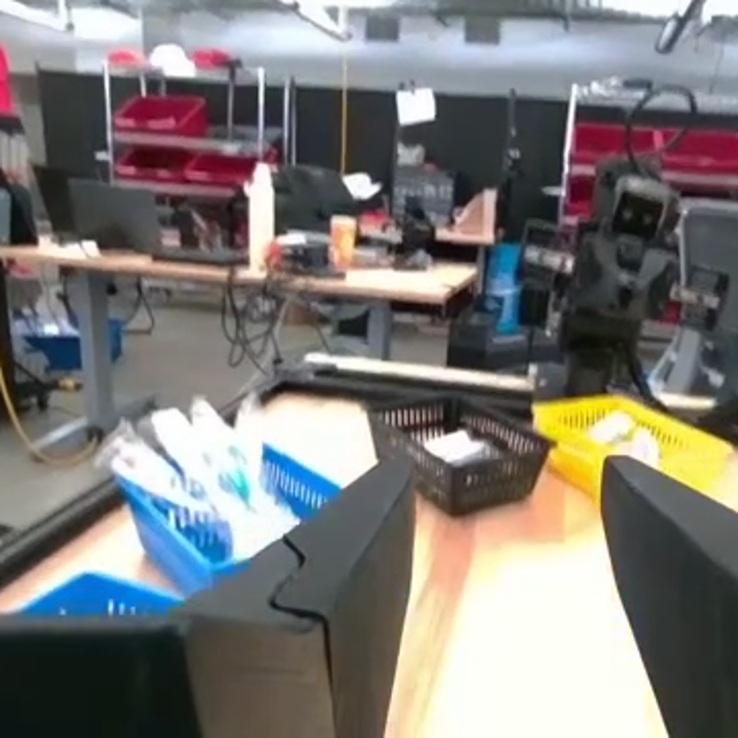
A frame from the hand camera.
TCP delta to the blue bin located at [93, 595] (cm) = left by 19.1, then down by 16.1, then forward by 17.5
